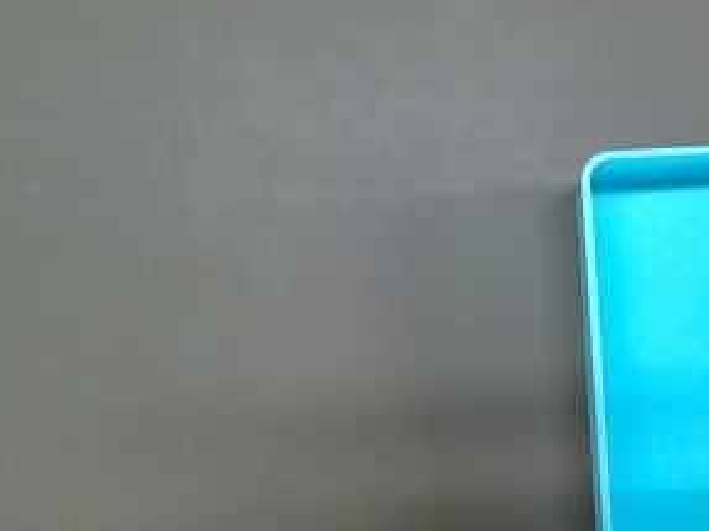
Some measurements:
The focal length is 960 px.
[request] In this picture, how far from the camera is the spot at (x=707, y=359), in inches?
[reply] About 21.6 inches.
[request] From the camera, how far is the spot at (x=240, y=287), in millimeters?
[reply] About 582 millimeters.
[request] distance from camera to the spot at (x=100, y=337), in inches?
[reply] About 23.3 inches.
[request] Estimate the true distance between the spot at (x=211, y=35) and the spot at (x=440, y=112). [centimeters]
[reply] About 14.1 centimeters.
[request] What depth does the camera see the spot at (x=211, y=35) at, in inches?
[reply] About 22.9 inches.
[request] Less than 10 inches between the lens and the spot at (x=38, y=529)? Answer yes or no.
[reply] No.
